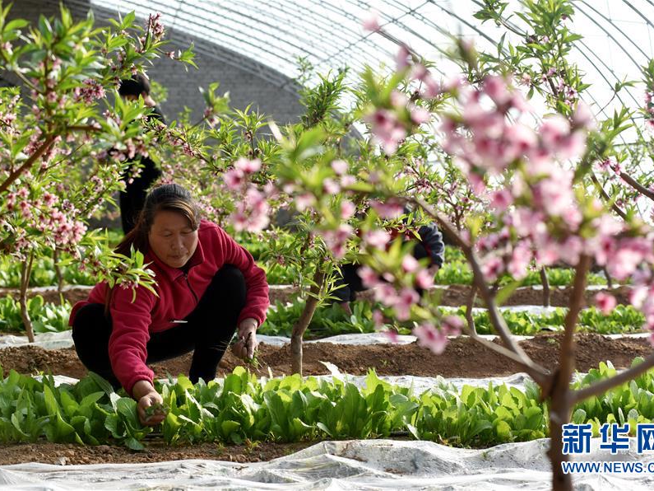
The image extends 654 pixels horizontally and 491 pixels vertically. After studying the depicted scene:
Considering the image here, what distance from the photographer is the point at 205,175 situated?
8.59 m

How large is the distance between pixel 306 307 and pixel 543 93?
5.09ft

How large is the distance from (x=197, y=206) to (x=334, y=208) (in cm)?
76

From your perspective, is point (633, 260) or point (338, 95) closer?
point (633, 260)

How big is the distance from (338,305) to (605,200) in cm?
348

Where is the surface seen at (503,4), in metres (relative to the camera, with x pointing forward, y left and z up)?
(3.67, -0.83, 1.13)

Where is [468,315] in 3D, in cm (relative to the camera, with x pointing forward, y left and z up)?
(222, -40, -20)

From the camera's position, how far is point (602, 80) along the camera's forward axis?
11729 millimetres

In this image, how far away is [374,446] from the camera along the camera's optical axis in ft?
8.92

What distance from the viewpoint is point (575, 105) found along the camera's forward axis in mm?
3027

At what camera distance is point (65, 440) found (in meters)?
2.88

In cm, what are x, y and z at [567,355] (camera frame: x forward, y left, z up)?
(155, -48, -22)

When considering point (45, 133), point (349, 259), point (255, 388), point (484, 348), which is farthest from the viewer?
point (484, 348)

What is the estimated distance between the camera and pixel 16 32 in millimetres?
1816

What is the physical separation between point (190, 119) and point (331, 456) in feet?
59.6

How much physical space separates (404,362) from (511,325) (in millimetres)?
1849

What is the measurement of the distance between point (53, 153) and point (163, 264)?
2.11ft

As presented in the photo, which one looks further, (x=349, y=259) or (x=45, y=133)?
(x=349, y=259)

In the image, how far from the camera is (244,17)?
18.2 meters

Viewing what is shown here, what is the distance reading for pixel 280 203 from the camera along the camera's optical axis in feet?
12.5

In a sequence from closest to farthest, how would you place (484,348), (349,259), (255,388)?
(255,388)
(349,259)
(484,348)

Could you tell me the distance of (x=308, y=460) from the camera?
2617 mm
